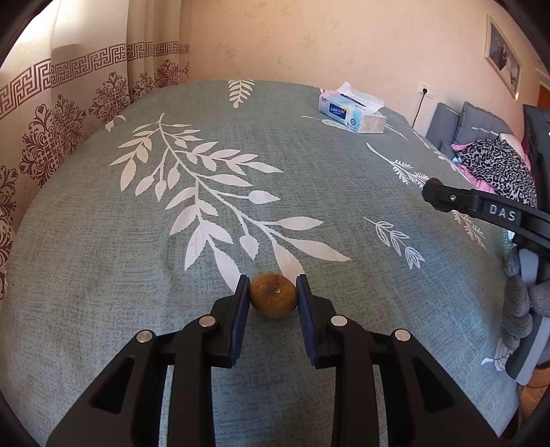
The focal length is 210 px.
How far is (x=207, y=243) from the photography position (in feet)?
0.513

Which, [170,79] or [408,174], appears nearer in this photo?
[408,174]

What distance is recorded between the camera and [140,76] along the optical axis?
14.93 inches

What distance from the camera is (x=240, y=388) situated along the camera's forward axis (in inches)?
3.55

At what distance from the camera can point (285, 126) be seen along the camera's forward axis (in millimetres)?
314

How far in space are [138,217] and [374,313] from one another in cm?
20.7

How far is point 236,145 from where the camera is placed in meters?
0.258

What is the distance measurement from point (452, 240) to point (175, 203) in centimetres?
32.0

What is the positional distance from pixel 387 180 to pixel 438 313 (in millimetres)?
190

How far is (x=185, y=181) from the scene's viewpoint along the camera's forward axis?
0.201 metres

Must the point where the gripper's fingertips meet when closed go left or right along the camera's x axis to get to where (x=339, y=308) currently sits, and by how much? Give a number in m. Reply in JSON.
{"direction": "right", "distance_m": 0.046}

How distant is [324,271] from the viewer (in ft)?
0.501

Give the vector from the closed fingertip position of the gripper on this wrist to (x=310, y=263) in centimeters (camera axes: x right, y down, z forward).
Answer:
(2.9, -0.7, 2.6)

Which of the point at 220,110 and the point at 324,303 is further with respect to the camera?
the point at 220,110

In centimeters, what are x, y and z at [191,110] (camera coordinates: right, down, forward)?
(-15.3, -22.0, 33.6)

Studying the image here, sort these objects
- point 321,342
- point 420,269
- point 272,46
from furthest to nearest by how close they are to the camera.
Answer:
1. point 272,46
2. point 420,269
3. point 321,342

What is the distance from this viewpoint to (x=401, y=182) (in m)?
0.261

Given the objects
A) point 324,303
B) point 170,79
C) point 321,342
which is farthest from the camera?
point 170,79

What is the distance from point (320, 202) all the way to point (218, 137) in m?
0.169

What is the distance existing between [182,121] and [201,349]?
0.341 m

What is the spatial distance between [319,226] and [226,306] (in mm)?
119

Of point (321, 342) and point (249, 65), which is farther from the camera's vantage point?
point (249, 65)

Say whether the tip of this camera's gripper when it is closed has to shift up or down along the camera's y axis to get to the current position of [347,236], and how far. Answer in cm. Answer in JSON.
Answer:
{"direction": "up", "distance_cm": 2.7}

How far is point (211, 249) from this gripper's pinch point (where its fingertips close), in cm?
5.4

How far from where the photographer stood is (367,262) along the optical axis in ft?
0.535

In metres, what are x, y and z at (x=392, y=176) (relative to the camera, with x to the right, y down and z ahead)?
(0.173, -0.073, 0.266)

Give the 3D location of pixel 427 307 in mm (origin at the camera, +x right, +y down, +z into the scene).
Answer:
(131, 68, 134)
